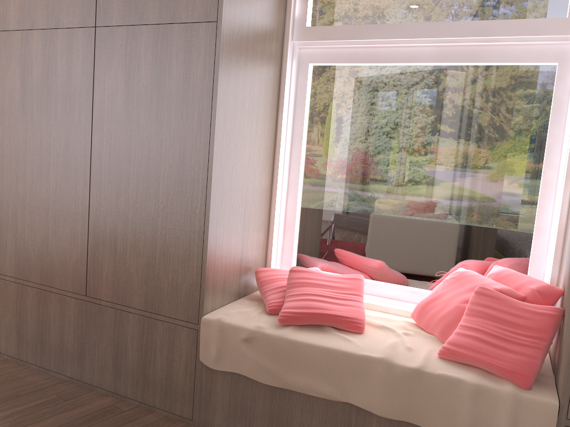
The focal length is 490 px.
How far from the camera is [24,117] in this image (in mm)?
2584

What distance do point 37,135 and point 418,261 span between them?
2067mm

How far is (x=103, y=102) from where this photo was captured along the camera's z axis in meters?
2.35

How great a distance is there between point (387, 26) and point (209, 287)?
1.51 meters

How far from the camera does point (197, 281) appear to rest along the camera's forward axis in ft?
7.22

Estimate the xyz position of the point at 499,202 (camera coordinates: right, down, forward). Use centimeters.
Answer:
(101, -5, 233)

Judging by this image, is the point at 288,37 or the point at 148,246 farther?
the point at 288,37

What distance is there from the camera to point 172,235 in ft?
7.35

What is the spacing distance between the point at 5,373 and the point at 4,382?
11cm

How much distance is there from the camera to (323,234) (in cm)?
271

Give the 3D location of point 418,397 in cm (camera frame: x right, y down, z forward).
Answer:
(49, 67, 181)

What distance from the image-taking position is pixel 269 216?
2688 millimetres

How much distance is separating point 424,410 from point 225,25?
1717mm

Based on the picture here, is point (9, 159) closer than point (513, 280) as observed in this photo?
No

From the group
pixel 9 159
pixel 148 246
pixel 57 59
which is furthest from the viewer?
pixel 9 159

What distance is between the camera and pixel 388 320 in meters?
2.32

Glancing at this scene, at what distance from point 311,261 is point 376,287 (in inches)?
15.2

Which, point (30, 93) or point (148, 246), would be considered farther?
point (30, 93)

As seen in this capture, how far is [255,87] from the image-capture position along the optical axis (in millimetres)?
2380

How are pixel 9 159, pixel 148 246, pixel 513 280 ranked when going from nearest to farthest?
pixel 513 280
pixel 148 246
pixel 9 159

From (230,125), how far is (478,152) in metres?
1.18

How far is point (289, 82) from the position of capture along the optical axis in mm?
2642

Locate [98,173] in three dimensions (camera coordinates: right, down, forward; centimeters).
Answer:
(-90, -19, 240)
